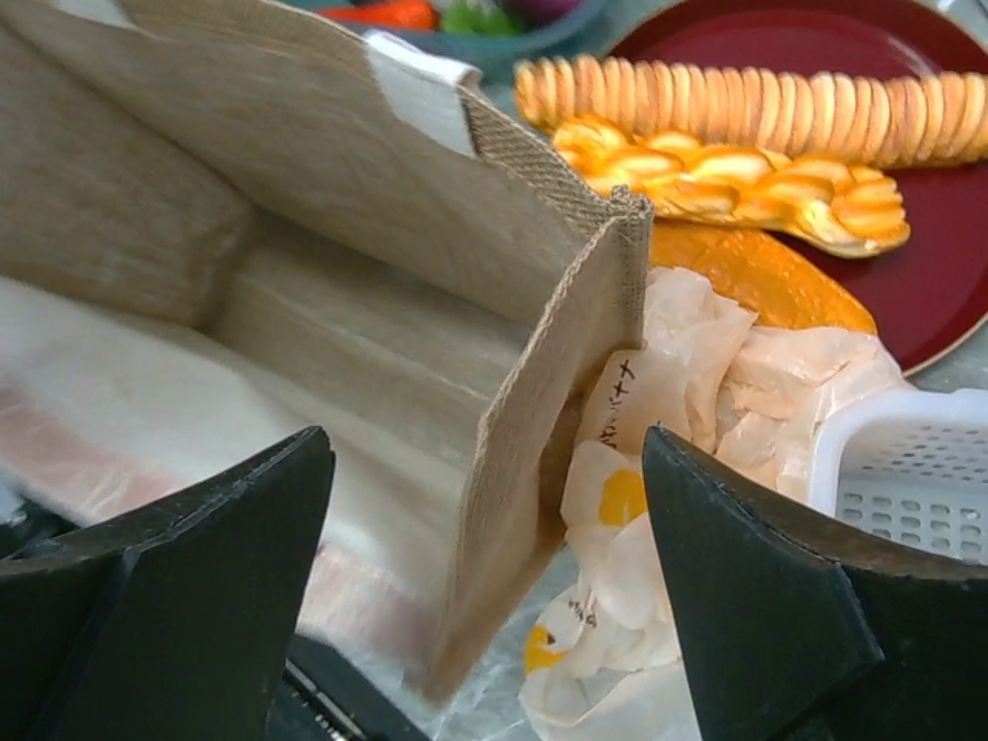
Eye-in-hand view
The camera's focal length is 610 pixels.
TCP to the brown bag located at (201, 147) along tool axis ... 10.5 in.
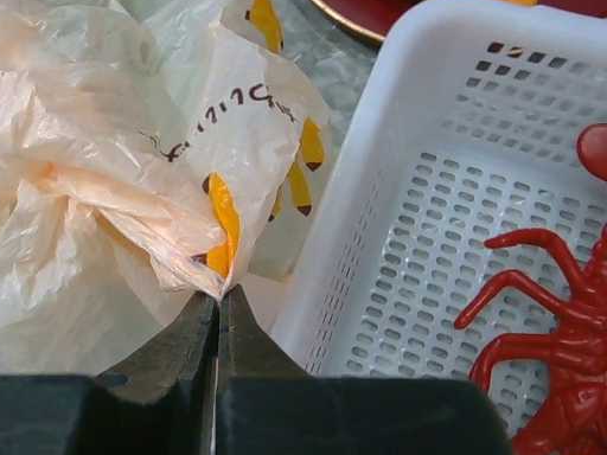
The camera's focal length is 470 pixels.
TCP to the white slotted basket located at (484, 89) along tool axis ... 6.2 in.
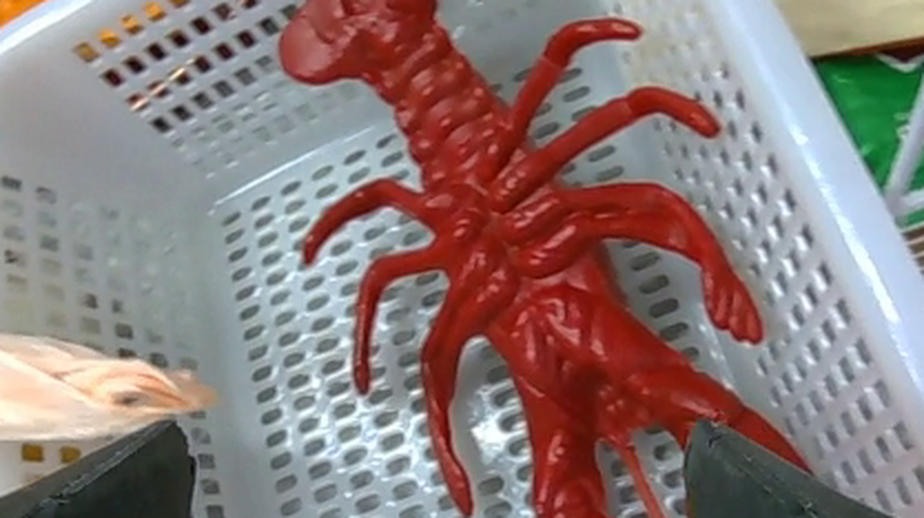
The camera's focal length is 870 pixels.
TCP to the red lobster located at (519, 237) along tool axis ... 4.8 in.
